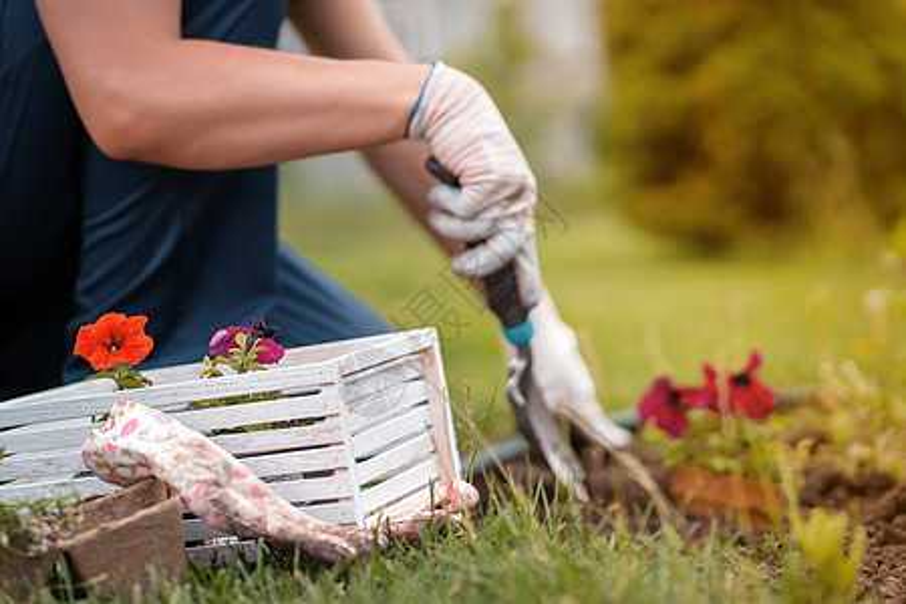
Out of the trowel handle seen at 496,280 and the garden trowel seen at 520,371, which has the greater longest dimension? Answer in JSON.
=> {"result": "garden trowel"}
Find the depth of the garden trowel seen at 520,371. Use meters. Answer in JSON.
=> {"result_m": 1.103}
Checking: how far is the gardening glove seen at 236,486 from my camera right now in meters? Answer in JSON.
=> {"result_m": 0.807}
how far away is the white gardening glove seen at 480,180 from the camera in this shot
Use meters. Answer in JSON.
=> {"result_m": 0.987}
